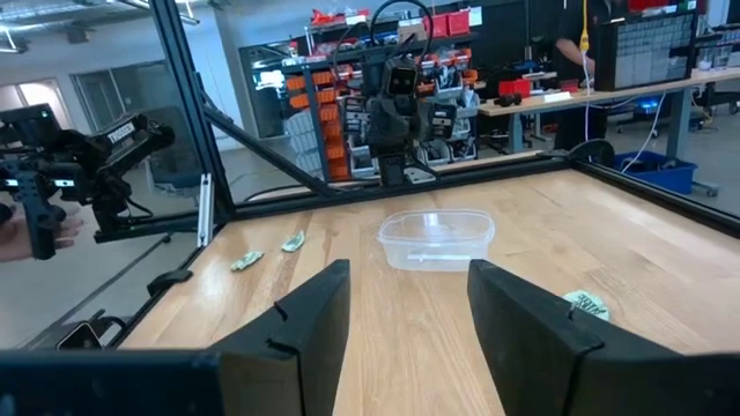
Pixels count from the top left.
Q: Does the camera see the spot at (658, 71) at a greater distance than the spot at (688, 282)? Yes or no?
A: Yes.
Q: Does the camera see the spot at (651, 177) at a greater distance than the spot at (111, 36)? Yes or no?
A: No.
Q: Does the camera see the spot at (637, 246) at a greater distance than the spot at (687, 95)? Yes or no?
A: No.
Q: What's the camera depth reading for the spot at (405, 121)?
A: Roughly 1.8 feet.
